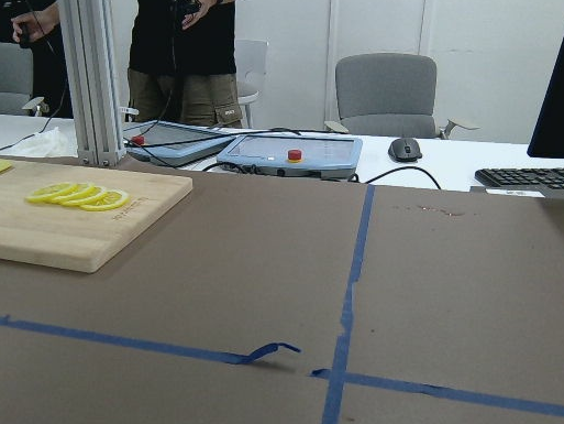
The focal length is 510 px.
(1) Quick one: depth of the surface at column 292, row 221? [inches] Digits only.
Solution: 23
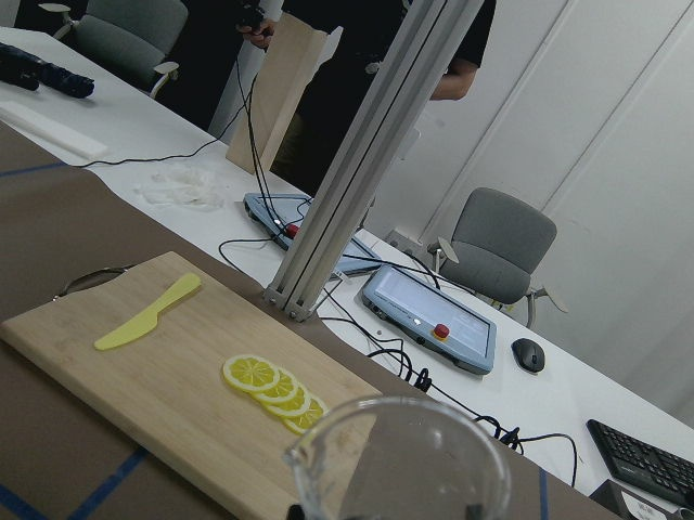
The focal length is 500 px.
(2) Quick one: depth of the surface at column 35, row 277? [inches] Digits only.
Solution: 21
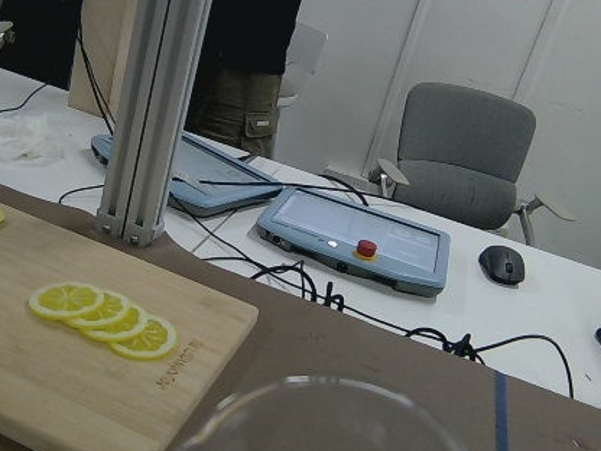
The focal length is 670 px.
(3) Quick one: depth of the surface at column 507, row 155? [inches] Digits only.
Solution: 85
